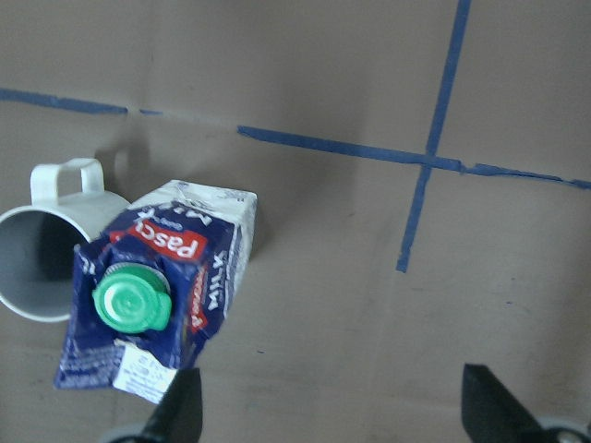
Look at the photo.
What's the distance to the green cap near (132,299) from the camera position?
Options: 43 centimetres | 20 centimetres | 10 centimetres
20 centimetres
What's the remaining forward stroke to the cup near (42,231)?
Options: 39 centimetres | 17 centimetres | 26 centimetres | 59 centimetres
17 centimetres
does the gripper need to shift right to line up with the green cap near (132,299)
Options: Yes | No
No
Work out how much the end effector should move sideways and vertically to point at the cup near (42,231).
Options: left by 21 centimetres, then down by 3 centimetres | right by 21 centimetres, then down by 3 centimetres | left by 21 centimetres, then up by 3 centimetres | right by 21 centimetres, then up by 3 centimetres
left by 21 centimetres, then up by 3 centimetres
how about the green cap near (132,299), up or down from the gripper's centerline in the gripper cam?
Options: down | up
up
